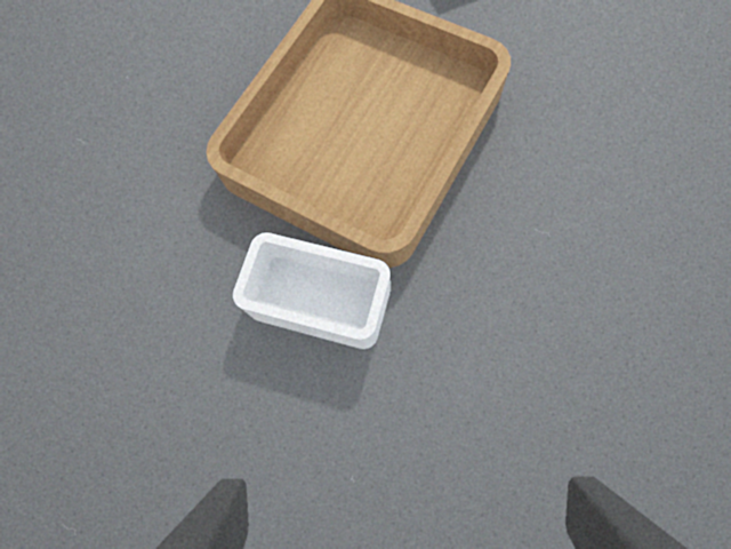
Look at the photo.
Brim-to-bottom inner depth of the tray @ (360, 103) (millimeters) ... 21 millimeters
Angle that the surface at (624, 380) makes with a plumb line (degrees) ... 90°
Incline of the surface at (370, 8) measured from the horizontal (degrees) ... 89°
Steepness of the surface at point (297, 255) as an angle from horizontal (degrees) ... 90°
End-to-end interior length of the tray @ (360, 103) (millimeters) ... 160 millimeters
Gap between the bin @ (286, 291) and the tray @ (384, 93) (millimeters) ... 6 millimeters
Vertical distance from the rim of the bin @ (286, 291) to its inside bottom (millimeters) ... 28 millimeters
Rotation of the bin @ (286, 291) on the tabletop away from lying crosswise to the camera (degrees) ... 16°
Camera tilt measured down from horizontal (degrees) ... 72°
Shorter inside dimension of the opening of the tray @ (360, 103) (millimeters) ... 136 millimeters
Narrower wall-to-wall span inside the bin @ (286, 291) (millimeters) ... 38 millimeters
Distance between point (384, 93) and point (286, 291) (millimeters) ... 162 millimeters
